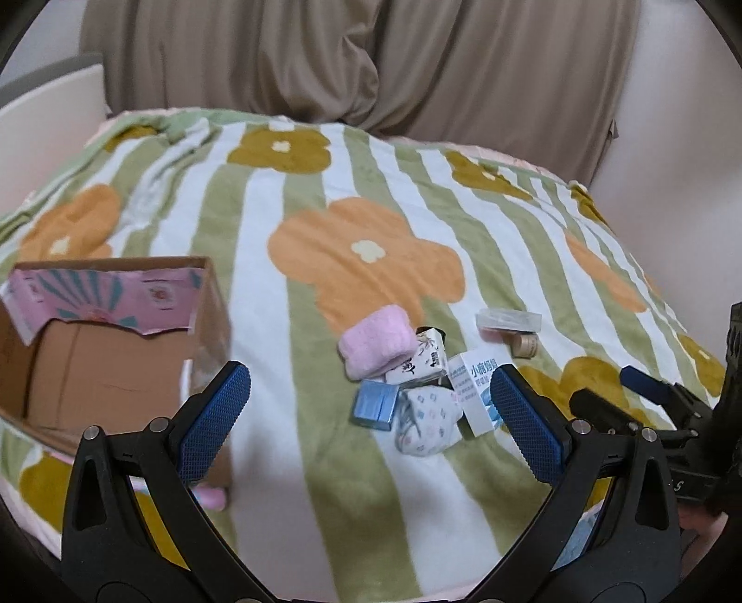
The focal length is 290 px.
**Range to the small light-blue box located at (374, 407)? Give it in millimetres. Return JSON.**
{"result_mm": 234}

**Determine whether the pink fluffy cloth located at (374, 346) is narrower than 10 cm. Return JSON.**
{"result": true}

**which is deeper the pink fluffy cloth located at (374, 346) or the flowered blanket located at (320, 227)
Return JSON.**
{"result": "flowered blanket"}

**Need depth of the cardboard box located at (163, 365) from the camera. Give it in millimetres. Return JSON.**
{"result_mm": 220}

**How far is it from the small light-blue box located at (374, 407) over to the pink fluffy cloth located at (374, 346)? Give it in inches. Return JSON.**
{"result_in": 2.2}

